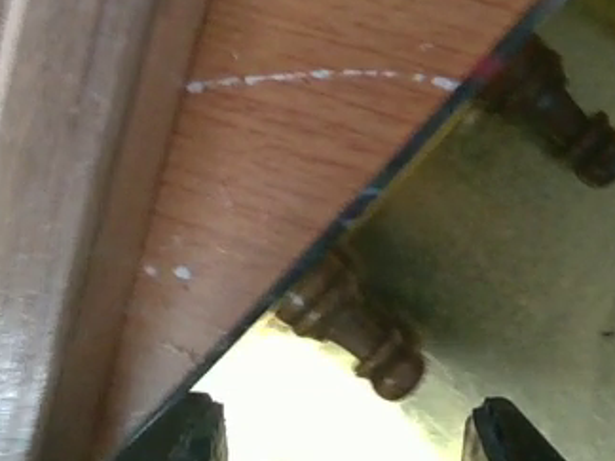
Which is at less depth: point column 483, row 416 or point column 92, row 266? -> point column 483, row 416
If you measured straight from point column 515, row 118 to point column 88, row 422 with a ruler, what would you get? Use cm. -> approximately 10.1 cm
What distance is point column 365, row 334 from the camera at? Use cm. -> approximately 14.2 cm
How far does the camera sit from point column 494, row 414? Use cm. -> approximately 8.6 cm
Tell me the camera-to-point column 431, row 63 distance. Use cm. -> approximately 13.7 cm
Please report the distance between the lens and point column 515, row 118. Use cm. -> approximately 13.4 cm
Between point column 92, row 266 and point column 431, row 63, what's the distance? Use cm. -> approximately 7.1 cm
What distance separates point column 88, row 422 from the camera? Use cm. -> approximately 15.0 cm
